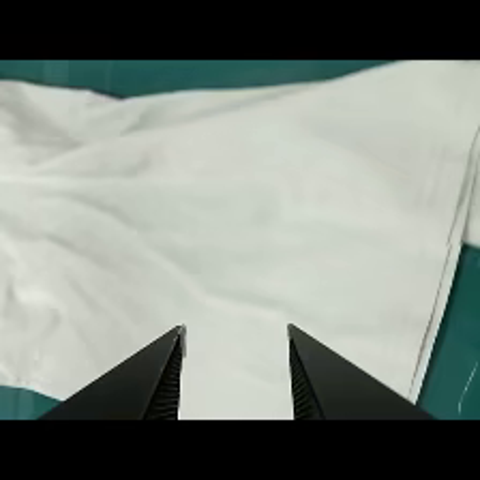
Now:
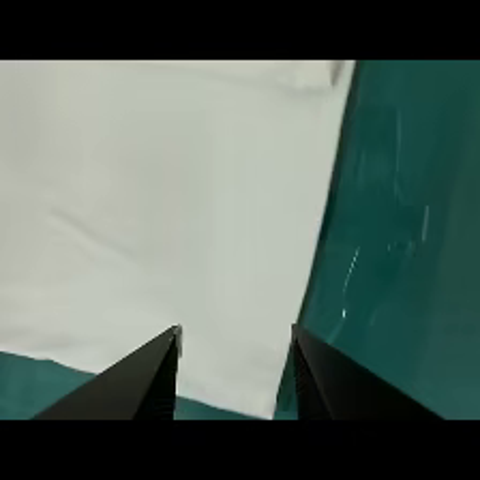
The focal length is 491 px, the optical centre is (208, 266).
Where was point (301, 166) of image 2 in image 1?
[398, 373]
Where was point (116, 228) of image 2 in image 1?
[230, 399]
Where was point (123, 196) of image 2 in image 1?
[238, 373]
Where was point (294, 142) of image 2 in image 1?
[393, 352]
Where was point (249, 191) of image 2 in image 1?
hidden
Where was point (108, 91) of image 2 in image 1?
[235, 288]
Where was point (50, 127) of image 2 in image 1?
[186, 310]
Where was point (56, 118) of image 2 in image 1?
[191, 304]
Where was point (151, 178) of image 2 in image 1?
[263, 363]
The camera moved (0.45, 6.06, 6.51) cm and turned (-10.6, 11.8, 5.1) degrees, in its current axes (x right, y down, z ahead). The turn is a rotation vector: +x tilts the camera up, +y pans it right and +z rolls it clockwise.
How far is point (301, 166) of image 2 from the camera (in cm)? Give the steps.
Match in image 1: (398, 373)
Lens distortion: small
With the camera's turn undone = (398, 373) rotated by (10.6, -11.8, -5.1) degrees = (290, 265)
Shift in y = 265 - 166 = 99 px
Pixels from centre = 265 - 266 = -1 px
Depth = (focal length * move down - pixels from centre * move ahead) / shift = (491 * 6.06 - (-1) * 6.51) / 99 = (2975.46 - (-6.51)) / 99 = 2981.97 / 99 = 30.1 cm
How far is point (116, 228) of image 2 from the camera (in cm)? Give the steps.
Match in image 1: (230, 399)
Lens distortion: small
With the camera's turn undone = (230, 399) rotated by (10.6, -11.8, -5.1) degrees = (137, 308)
Shift in y = 308 - 228 = 80 px
Pixels from centre = 308 - 266 = 42 px
Depth = (focal length * move down - pixels from centre * move ahead) / shift = (491 * 6.06 - 42 * 6.51) / 80 = (2975.46 - 273.42) / 80 = 2702.04 / 80 = 33.8 cm
